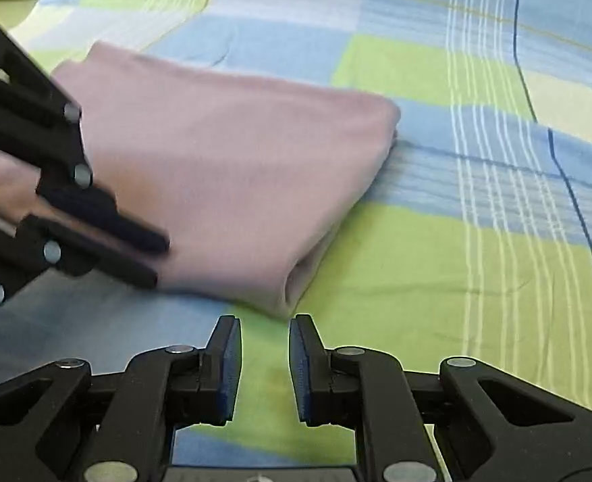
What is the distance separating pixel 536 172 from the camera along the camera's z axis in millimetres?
312

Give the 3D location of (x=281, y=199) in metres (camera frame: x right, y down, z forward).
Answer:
(-0.007, -0.020, 0.239)

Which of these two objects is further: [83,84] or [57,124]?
[83,84]

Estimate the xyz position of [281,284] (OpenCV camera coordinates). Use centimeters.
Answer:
(-0.6, 1.7, 20.2)

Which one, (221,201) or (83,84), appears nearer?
(221,201)

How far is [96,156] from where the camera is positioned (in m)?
0.26

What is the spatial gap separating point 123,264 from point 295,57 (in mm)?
296

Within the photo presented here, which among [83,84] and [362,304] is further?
[83,84]

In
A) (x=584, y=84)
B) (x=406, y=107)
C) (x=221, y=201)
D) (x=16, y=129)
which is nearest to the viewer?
(x=16, y=129)

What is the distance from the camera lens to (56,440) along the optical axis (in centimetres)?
6.6

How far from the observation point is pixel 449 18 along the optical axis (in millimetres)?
510

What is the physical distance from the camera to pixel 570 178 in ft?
1.02

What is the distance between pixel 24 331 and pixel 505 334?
0.716 feet

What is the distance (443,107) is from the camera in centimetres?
37.6

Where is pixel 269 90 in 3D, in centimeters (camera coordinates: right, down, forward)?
(-1.7, -9.9, 32.4)

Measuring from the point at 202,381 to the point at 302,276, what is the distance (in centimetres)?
12.7

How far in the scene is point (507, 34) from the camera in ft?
1.64

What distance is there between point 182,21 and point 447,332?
1.411 feet

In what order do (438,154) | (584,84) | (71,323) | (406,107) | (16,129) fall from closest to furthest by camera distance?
(16,129), (71,323), (438,154), (406,107), (584,84)

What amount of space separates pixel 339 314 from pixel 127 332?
0.09m

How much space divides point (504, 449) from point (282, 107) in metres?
0.27

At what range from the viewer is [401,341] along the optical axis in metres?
0.21

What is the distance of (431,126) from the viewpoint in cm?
35.0
